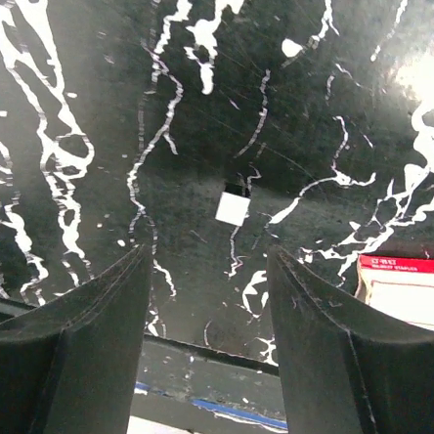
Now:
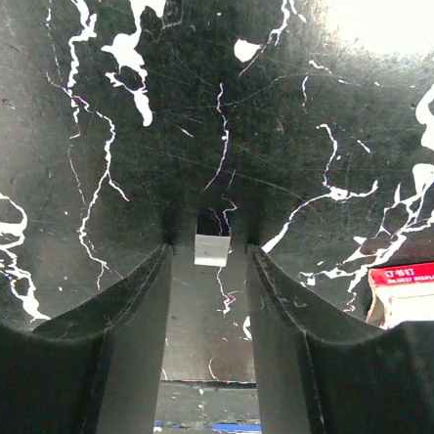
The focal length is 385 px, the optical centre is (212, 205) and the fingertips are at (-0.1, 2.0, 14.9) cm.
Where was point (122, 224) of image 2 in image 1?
[166, 174]
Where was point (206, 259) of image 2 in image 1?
[226, 217]
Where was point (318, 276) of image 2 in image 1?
[315, 254]
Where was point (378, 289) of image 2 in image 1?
[363, 272]
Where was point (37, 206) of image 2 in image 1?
[103, 146]
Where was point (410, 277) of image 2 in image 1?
[391, 265]
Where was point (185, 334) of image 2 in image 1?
[190, 291]
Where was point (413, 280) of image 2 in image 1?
[394, 268]
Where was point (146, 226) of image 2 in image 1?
[184, 179]
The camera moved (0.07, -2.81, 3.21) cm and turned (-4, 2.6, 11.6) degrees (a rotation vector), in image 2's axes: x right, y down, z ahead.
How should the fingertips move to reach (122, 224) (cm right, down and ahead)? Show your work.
Match in image 1: (166, 174)
Lens distortion: small
Corrected for the turn = (166, 174) rotated by (4, -2.6, -11.6) degrees = (140, 158)
Disparity in y = 158 − 224 = -66 px
Pixels from centre = 158 − 205 = -47 px
Depth = (focal length × move down − pixels from centre × move ahead) ÷ disparity = (385 × (-2.81) − (-47) × 3.21) ÷ (-66) = (-1081.85 − (-150.87)) ÷ (-66) = -930.98 ÷ (-66) = 14.1 cm
Right of the camera = (x − centre x) × depth ÷ focal length = (122 − 212) × 14.1 ÷ 385 = -3.3 cm
Down from the camera = (y − centre y) × depth ÷ focal length = (224 − 205) × 14.1 ÷ 385 = 0.7 cm
Offset = (right, down, depth) − fingertips = (-3.3, 0.7, 14.1) − (-0.1, 2.0, 14.9) = (-3.2, -1.3, -0.8) cm
Is that point where the fingertips would close? maybe
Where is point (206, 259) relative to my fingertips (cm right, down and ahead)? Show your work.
Match in image 1: (226, 217)
Lens distortion: small
Corrected for the turn = (226, 217) rotated by (4, -2.6, -11.6) degrees = (208, 189)
Disparity in y = 189 − 259 = -70 px
Pixels from centre = 189 − 205 = -16 px
Depth = (focal length × move down − pixels from centre × move ahead) ÷ disparity = (385 × (-2.81) − (-16) × 3.21) ÷ (-70) = (-1081.85 − (-51.36)) ÷ (-70) = -1030.49 ÷ (-70) = 14.7 cm
Right of the camera = (x − centre x) × depth ÷ focal length = (206 − 212) × 14.7 ÷ 385 = -0.2 cm
Down from the camera = (y − centre y) × depth ÷ focal length = (259 − 205) × 14.7 ÷ 385 = 2.1 cm
Offset = (right, down, depth) − fingertips = (-0.2, 2.1, 14.7) − (-0.1, 2.0, 14.9) = (-0.1, 0.1, -0.2) cm
Is that point where the fingertips would close? yes
